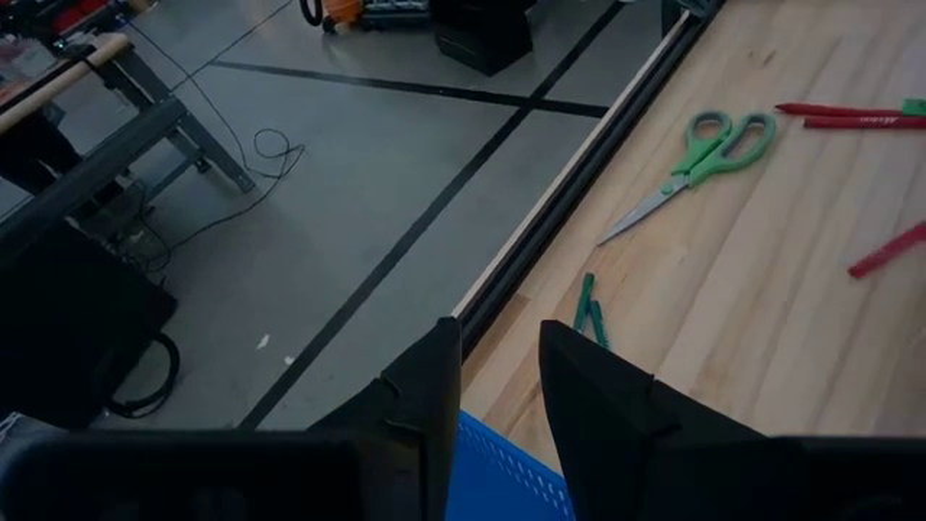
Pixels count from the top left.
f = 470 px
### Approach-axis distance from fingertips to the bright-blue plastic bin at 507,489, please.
The bright-blue plastic bin at 507,489 is 14.1 centimeters ahead.

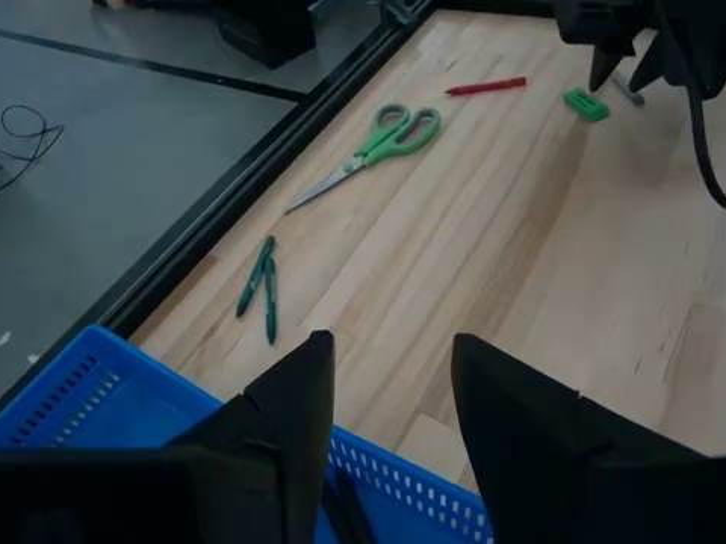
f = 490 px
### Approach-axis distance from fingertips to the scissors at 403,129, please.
The scissors at 403,129 is 43.9 centimeters ahead.

